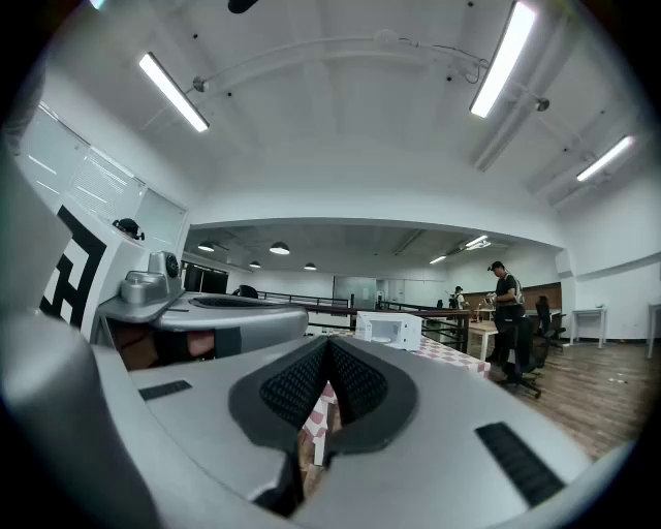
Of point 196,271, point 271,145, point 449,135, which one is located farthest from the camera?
point 271,145

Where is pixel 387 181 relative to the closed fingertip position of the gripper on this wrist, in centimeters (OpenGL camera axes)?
(84.1, 123.9, -199.8)

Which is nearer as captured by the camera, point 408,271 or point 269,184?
point 269,184

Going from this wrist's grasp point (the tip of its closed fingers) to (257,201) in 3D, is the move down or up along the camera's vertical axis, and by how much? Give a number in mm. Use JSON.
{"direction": "up", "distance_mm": 1005}

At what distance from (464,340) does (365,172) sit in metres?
2.810

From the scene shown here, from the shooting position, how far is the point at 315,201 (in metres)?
2.157

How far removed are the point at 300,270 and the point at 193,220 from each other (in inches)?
200.73

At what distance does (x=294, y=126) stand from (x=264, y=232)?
14.226 ft

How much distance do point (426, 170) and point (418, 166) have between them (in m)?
0.134

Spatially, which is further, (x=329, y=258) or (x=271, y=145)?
(x=329, y=258)

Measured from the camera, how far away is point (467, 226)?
1.817 metres

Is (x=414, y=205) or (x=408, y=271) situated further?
(x=408, y=271)

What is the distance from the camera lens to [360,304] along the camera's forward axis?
6.955 metres

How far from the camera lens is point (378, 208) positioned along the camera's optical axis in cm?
202.5

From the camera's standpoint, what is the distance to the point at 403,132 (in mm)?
2018

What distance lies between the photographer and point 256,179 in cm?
238.8

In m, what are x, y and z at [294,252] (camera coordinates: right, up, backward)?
(-1.750, 0.398, -7.292)

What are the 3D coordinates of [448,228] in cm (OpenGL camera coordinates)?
(170.0, 46.7, -193.6)

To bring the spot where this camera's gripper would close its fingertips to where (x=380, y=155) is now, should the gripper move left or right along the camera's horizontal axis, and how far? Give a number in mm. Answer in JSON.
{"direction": "right", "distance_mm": 800}

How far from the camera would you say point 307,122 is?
2129 millimetres

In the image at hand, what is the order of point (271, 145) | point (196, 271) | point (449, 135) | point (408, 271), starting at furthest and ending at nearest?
point (408, 271) → point (271, 145) → point (449, 135) → point (196, 271)

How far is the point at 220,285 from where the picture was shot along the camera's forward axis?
151.7 centimetres

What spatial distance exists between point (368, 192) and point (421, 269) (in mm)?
5770

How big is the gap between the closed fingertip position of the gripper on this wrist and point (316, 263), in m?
6.997

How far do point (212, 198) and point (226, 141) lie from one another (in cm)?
122.1

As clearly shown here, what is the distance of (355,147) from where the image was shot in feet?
7.405

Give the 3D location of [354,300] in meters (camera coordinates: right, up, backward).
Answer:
(1.058, -1.799, -6.994)
